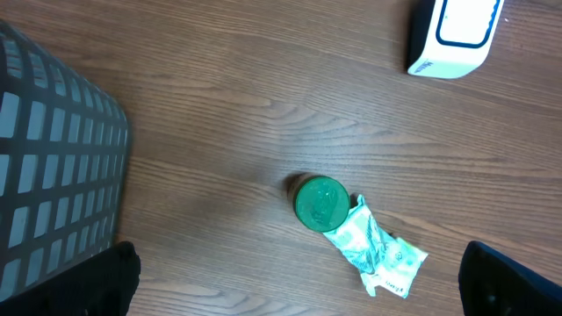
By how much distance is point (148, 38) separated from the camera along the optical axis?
0.40 meters

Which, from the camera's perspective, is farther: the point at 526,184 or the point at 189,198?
the point at 526,184

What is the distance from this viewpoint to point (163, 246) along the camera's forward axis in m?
0.40

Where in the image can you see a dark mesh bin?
(44, 175)

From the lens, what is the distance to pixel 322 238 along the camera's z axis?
0.42 m

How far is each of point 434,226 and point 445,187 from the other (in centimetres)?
6.2

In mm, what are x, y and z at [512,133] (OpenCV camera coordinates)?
(361, -39, 443)

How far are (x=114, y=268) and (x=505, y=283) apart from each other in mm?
107

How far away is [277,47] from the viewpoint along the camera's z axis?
416 millimetres

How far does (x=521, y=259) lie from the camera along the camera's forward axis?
44.3 centimetres

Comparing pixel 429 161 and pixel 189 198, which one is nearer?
pixel 189 198

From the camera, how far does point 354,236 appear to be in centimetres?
39.1

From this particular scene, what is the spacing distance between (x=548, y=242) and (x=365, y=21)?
1.476 ft

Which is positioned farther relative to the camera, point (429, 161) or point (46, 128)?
point (429, 161)

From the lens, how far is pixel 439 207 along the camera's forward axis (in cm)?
43.3

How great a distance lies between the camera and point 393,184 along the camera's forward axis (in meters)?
0.43

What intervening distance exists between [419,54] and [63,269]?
0.47 m

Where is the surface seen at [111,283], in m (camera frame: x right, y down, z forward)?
(-0.050, 0.036, 0.082)
